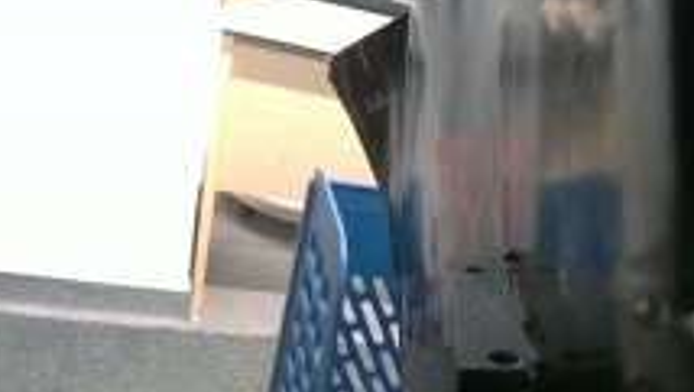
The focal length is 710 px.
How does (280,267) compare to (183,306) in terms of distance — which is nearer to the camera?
(183,306)

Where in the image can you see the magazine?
(672, 205)

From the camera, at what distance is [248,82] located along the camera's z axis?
5.137 ft

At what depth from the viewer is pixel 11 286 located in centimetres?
166.0

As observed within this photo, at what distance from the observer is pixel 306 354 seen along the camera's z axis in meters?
0.286

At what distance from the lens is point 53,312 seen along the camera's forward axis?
1.676 m

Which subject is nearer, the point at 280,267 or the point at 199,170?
the point at 199,170

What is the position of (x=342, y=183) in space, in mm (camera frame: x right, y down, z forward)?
(-1, -5, 314)

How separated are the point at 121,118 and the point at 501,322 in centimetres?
153.7

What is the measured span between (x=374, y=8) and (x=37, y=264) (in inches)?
38.71

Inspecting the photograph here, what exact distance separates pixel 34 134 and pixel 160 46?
1.030 feet

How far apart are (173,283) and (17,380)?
0.389 m

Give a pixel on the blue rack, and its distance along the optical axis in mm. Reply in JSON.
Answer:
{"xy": [335, 332], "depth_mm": 250}

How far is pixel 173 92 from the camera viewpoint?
1535 millimetres

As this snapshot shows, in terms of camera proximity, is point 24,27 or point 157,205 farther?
point 157,205

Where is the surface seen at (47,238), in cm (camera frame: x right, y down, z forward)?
(-64.0, 9.7, 163.5)

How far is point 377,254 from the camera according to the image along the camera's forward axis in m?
0.333

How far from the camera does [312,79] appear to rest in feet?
5.152

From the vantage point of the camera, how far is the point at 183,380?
5.033 ft
